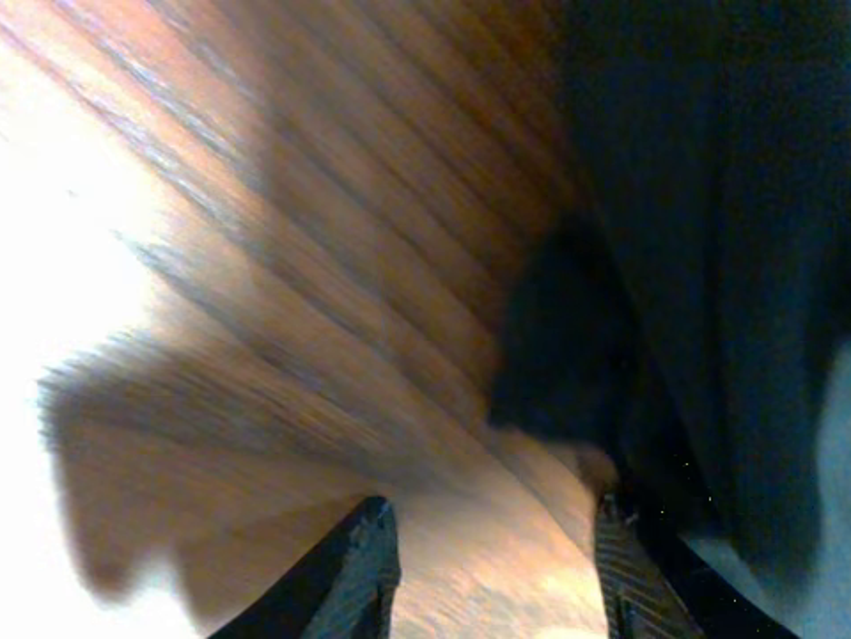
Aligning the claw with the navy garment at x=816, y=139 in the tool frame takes 1.9 inches to the right and 2.3 inches up.
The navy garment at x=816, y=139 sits 3.1 inches from the gripper's fingertips.
